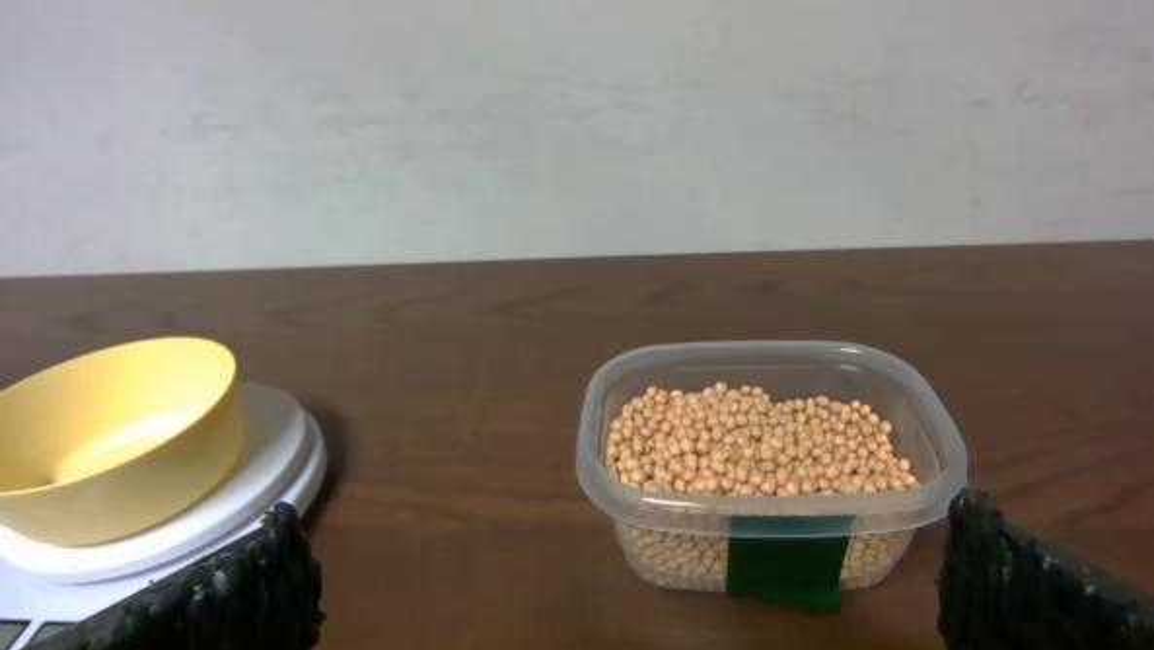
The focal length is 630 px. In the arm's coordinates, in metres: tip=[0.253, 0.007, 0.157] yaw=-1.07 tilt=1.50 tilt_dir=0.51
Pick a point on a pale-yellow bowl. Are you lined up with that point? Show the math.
Pale-yellow bowl: at (123, 419)
Going straight down, the gripper lands: below the image
Offset right in the image ≈ -0.274 m
Offset up in the image ≈ 0.205 m
Image right, in the arm's axes = (cos(yaw), sin(yaw)) = (cos(-1.07), sin(-1.07)) = (0.480, -0.877)
Image up, in the arm's axes = (-sin(yaw), cos(yaw)) = (0.877, 0.480)
Move = offset right × image right + offset up × image up = -0.274 × (0.480, -0.877) + 0.205 × (0.877, 0.480) = (0.048, 0.339) m
Target = tip + move = (0.253, 0.007) + (0.048, 0.339) = (0.301, 0.346) m
Length of the move = √(0.048² + 0.339²) = 0.342 m
Lined up (within 0.02 m)? 0.342 ≥ 0.02, so no
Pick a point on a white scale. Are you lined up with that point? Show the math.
White scale: at (63, 582)
Going straight down, the gripper lands: below the image
Offset right in the image ≈ -0.252 m
Offset up in the image ≈ 0.120 m
Image right, in the arm's axes = (cos(yaw), sin(yaw)) = (cos(-1.07), sin(-1.07)) = (0.480, -0.877)
Image up, in the arm's axes = (-sin(yaw), cos(yaw)) = (0.877, 0.480)
Move = offset right × image right + offset up × image up = -0.252 × (0.480, -0.877) + 0.120 × (0.877, 0.480) = (-0.016, 0.279) m
Target = tip + move = (0.253, 0.007) + (-0.016, 0.279) = (0.237, 0.286) m
Length of the move = √((-0.016)² + 0.279²) = 0.279 m
Lined up (within 0.02 m)? 0.279 ≥ 0.02, so no
